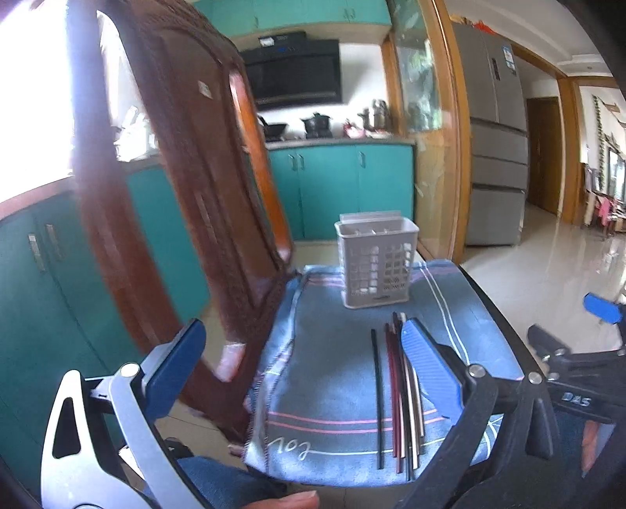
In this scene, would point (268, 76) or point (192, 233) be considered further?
point (268, 76)

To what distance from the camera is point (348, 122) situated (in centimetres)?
182.5

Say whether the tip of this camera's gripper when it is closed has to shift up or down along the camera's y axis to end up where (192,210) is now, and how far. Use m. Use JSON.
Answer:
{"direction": "up", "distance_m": 0.081}

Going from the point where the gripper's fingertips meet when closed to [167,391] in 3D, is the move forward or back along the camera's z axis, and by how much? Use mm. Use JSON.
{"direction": "back", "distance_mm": 62}

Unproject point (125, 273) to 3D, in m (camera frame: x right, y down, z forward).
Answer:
(-0.116, 0.013, 0.125)

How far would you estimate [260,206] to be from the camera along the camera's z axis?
391 millimetres

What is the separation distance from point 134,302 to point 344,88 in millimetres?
2269

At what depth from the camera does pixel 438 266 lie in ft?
1.70

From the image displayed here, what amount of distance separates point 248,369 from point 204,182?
22.1 cm

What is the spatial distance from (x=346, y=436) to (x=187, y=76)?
1.567 feet

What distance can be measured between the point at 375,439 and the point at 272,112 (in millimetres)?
2216

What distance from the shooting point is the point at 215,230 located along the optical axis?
0.26 metres

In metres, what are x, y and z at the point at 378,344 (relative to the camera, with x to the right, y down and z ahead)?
(0.124, 0.149, 0.362)

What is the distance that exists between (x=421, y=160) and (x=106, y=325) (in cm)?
188.4

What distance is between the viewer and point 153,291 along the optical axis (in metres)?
0.15

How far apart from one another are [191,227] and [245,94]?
0.33m

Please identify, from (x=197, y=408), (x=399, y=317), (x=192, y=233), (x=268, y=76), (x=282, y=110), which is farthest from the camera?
(x=282, y=110)

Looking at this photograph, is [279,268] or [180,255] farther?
[180,255]

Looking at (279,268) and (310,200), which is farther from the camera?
(310,200)

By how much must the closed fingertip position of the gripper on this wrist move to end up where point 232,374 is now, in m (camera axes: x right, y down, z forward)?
(-0.076, 0.096, 0.099)

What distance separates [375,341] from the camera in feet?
1.22

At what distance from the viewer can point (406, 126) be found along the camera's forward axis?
1.61 m

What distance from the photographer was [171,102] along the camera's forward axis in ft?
0.62

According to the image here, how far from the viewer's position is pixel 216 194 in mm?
267

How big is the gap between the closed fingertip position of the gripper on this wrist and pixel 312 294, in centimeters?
37.2

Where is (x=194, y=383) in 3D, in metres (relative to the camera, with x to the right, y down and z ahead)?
(-0.092, 0.110, 0.167)

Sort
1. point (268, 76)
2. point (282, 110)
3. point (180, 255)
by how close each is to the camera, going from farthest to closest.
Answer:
point (282, 110) → point (268, 76) → point (180, 255)
